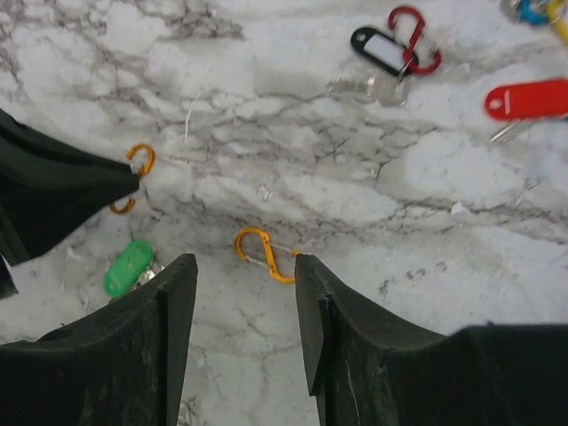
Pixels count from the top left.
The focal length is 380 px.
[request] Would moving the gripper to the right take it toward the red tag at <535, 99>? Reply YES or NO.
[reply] YES.
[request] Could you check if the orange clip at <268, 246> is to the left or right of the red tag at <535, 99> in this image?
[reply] Left.
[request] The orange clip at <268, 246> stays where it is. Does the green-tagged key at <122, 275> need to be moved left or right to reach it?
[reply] Right.
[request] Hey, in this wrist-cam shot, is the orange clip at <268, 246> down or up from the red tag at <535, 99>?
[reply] Down.
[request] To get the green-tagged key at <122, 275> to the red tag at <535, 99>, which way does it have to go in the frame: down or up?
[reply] Up.
